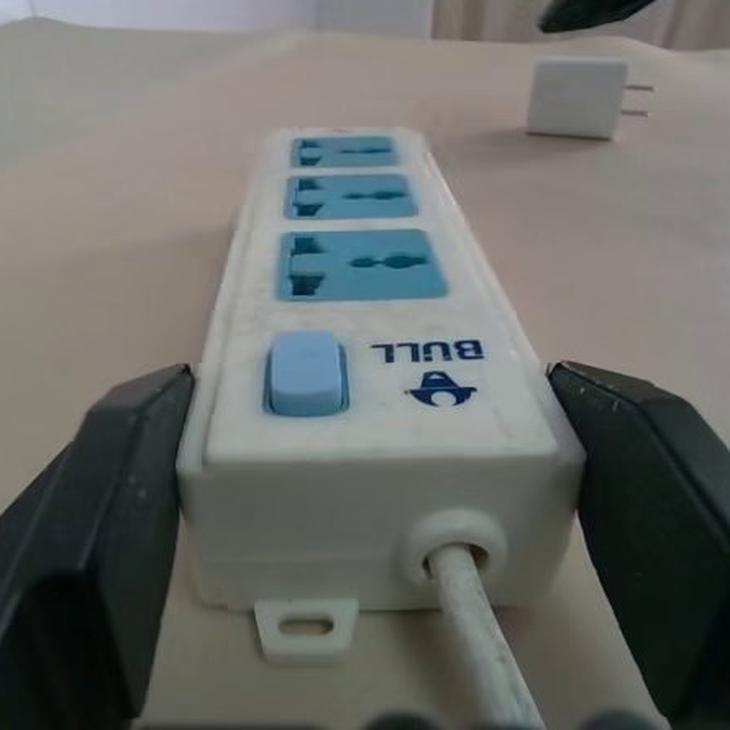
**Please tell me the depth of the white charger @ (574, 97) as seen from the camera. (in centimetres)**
It's roughly 32.6 centimetres from the lens.

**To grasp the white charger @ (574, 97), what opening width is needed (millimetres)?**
Close to 43 millimetres.

